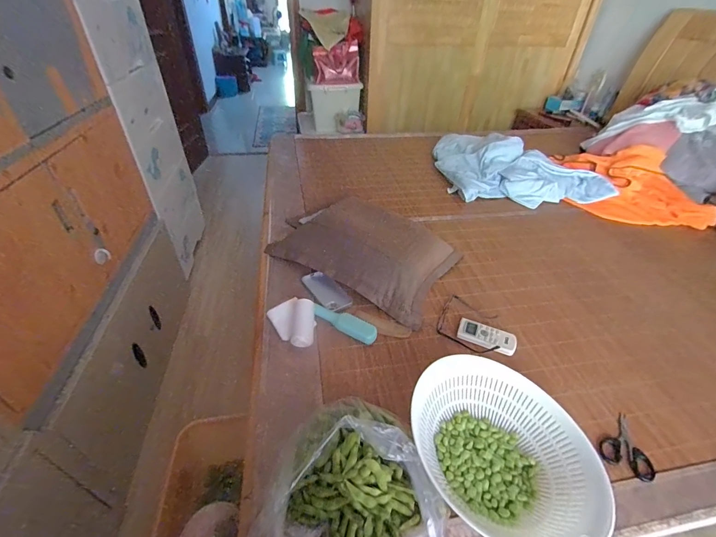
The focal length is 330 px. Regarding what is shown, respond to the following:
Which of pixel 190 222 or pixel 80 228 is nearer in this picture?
pixel 80 228

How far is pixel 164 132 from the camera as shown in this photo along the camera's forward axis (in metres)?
1.54

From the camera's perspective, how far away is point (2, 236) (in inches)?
24.28

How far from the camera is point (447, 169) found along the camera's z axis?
1547 millimetres

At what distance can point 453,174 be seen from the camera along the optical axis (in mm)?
1501

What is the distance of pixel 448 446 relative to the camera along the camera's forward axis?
538mm

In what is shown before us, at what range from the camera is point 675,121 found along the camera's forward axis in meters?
1.50

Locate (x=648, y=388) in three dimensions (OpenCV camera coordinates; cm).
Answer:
(59.1, 24.5, 67.7)

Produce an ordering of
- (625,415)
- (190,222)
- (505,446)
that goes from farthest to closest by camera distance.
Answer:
(190,222), (625,415), (505,446)

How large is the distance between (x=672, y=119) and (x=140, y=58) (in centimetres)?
236.3

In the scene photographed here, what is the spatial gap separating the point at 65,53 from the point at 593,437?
5.202ft

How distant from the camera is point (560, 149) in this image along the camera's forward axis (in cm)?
202.1

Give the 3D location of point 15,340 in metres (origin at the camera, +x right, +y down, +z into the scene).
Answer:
(-0.659, 0.138, 0.641)

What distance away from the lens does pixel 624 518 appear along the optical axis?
1.602ft

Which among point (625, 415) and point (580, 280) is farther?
point (580, 280)

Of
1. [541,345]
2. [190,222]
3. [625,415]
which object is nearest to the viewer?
[625,415]

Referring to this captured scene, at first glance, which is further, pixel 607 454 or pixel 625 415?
pixel 625 415

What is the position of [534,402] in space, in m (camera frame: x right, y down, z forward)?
(0.298, 0.227, 0.564)

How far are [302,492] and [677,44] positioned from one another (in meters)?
2.84

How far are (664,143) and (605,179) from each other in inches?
17.13

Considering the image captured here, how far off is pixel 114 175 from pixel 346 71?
189.6 cm

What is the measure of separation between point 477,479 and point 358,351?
31.3 cm

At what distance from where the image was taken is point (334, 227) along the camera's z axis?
3.077 feet
